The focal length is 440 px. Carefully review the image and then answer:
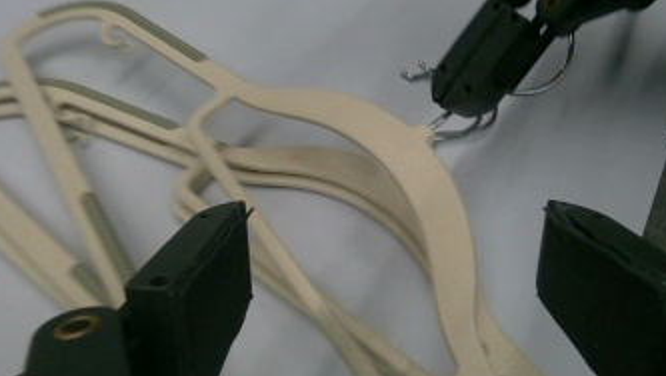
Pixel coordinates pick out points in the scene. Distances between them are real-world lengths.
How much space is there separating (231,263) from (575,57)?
0.243m

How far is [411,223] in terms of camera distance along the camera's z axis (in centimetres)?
18.6

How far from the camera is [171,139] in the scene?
214 mm

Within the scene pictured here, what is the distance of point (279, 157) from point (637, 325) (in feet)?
0.534

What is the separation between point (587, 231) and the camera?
81mm

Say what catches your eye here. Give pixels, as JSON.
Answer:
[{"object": "top hanger", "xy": [427, 213]}]

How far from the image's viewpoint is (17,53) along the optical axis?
254 millimetres

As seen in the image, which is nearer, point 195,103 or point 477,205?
point 477,205

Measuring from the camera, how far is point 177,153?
21.4 centimetres

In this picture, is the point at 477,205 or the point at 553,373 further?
the point at 477,205

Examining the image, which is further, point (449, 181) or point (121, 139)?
point (121, 139)

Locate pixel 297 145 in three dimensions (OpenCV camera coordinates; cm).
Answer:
(-1.7, -2.0, 21.0)

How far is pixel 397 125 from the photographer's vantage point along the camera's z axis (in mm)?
162

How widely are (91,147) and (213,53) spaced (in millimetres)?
85

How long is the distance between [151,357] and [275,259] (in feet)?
0.374

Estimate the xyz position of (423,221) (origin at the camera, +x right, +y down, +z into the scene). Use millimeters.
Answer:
(31, 11, 147)

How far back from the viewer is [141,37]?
0.235m

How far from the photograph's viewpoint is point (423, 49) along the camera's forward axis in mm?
254
